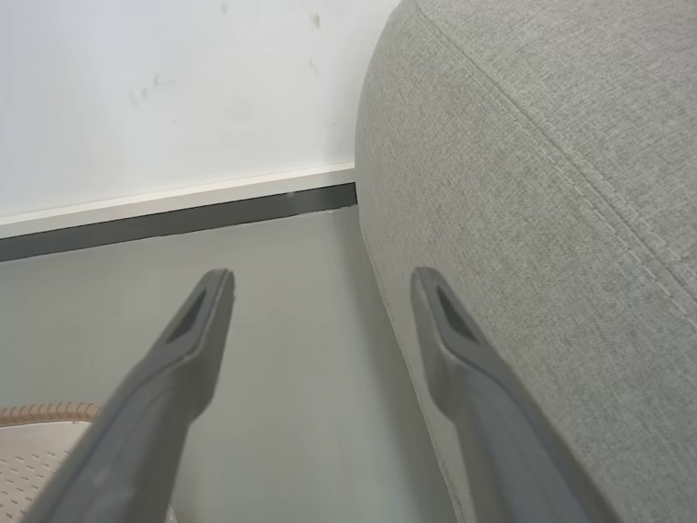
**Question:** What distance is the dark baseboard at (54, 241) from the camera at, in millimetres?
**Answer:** Roughly 566mm

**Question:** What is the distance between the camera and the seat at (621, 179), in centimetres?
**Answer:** Roughly 14.9cm

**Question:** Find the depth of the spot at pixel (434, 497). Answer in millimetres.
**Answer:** Roughly 364mm

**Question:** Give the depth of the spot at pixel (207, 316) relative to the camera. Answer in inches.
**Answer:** Roughly 3.5in

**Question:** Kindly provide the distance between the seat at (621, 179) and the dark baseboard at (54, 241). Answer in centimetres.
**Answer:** Roughly 63.2cm

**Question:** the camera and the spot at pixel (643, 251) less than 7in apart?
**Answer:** Yes

